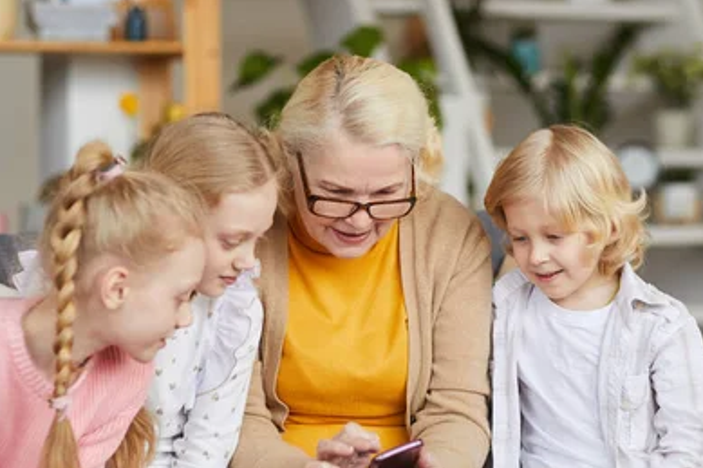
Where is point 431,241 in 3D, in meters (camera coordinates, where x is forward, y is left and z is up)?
(2.65, -0.13, -0.01)

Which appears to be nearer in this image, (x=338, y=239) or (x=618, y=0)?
(x=338, y=239)

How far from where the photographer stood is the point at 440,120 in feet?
17.1

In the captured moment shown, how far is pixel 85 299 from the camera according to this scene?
2.07 meters

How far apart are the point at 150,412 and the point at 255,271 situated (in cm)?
28

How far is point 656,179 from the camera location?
6.02 meters

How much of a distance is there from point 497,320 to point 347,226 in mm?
337

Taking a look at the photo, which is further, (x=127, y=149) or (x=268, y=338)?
(x=127, y=149)

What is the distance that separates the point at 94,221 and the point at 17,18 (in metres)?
2.90

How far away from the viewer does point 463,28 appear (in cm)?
612

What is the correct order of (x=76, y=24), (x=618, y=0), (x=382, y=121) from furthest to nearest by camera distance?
(x=618, y=0), (x=76, y=24), (x=382, y=121)

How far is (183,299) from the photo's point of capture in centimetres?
208

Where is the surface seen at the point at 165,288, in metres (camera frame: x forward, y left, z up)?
(2.04, 0.23, -0.07)

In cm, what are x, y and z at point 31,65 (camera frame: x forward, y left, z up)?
(769, 148, 78)

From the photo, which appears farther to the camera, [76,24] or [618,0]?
[618,0]

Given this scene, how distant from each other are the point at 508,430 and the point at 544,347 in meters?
0.15

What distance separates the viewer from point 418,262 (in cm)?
263

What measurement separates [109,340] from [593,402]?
2.84 feet

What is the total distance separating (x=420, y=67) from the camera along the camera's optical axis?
5.26 meters

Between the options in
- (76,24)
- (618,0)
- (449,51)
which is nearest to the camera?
(76,24)

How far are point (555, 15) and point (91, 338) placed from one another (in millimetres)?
4220

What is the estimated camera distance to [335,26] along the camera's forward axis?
19.6ft

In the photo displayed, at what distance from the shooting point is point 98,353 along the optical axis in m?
2.20
